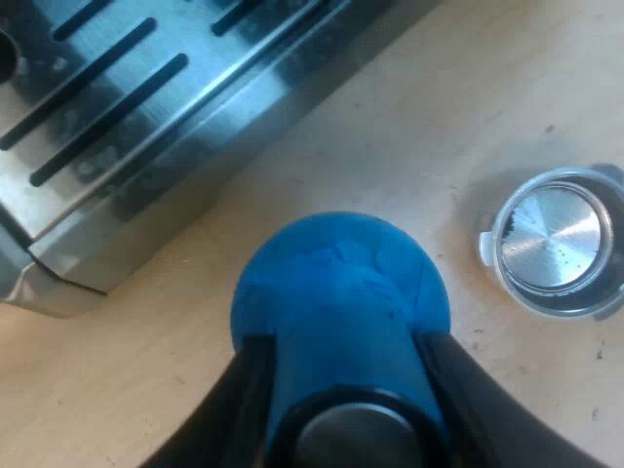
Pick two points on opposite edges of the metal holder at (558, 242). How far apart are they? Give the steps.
Real size ≈ 5.8 cm
Edge pixels: (550, 171), (550, 315)
Size in the image = 315 - 171 = 144 px
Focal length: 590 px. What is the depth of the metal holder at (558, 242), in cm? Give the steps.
Distance from the camera = focal length × real size / size in the image = 590 × 5.8 / 144 = 23.8 cm
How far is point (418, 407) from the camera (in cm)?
7.7
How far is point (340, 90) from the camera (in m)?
0.265
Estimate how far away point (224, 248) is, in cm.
25.9
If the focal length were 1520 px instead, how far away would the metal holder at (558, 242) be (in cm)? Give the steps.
Distance from the camera = focal length × real size / size in the image = 1520 × 5.8 / 144 = 61.2 cm
